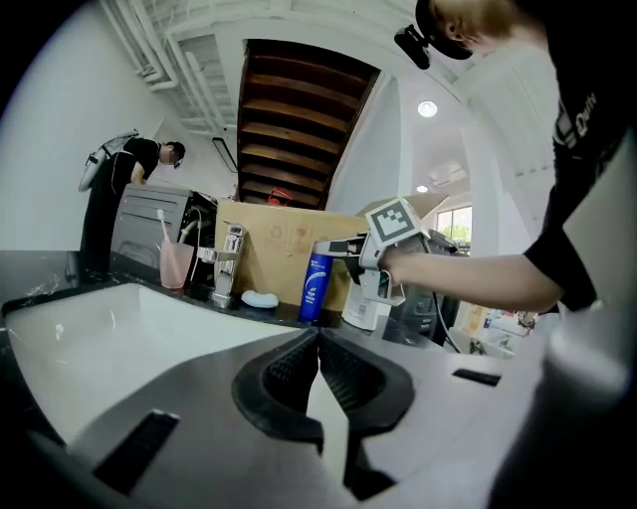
* **camera depth of the blue bottle @ (317,289):** 33.4 centimeters
* **depth reading for the point at (377,155):** 101.2 centimeters
* **farther object (the point at (341,152) | the point at (307,283)):** The point at (341,152)
* **distance from camera to the point at (367,247):** 22.3 centimeters
* **the point at (195,332) distance from viewpoint:** 18.5 centimeters
* **measured depth of the point at (258,329):** 25.4 centimeters
